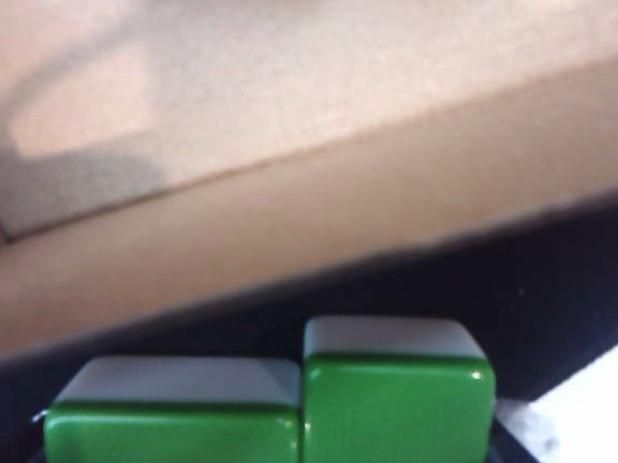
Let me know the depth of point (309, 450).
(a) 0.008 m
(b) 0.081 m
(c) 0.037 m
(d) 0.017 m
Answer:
b
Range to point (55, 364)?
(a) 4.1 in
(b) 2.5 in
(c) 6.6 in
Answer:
a
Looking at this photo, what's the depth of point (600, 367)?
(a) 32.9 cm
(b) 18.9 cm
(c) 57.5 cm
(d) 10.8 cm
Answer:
d
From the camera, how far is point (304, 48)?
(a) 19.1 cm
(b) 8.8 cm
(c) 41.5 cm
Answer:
b
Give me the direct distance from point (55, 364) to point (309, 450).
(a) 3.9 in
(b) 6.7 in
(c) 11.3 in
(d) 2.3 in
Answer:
d
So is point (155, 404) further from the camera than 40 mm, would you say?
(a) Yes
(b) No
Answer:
a
